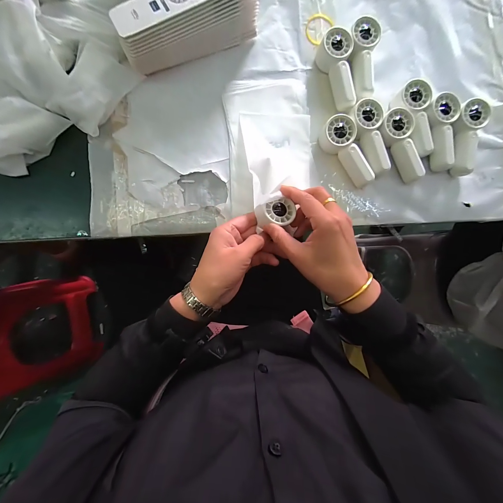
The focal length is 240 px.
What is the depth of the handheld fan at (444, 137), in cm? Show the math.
Edges: (443, 92), (443, 171)
Actual size ≈ 12.3 cm
Size in pixels = 171 − 92 = 79 px
Depth = focal length × actual size / size in pixels = 240 × 12.3 / 79 = 37.4 cm
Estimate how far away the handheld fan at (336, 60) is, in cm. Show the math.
Edges: (334, 26), (338, 111)
Actual size ≈ 13.1 cm
Size in pixels = √((338 − 334)² + (111 − 26)²) = 85 px
Depth = focal length × actual size / size in pixels = 240 × 13.1 / 85 = 37.0 cm
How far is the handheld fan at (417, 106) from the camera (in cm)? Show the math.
Edges: (398, 92), (433, 150)
Actual size ≈ 10.5 cm
Size in pixels = √((433 − 398)² + (150 − 92)²) = 68 px
Depth = focal length × actual size / size in pixels = 240 × 10.5 / 68 = 37.1 cm
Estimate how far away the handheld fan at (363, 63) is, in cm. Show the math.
Edges: (367, 15), (363, 97)
Actual size ≈ 12.7 cm
Size in pixels = √((367 − 363)² + (97 − 15)²) = 82 px
Depth = focal length × actual size / size in pixels = 240 × 12.7 / 82 = 37.2 cm
